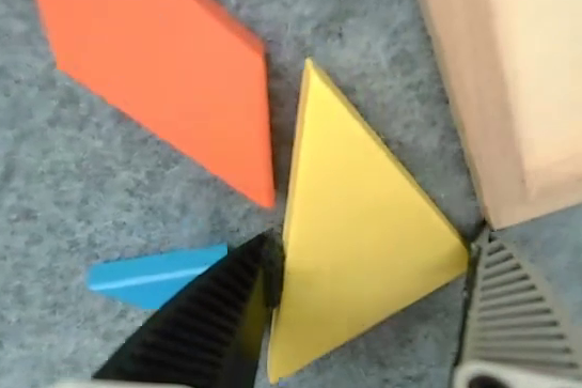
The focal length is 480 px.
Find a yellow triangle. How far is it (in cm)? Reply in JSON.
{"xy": [356, 237], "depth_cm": 11.0}
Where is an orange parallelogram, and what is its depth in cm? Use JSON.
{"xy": [154, 56], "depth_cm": 8.1}
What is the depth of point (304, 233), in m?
0.108
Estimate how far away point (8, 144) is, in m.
0.099
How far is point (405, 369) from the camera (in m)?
0.154
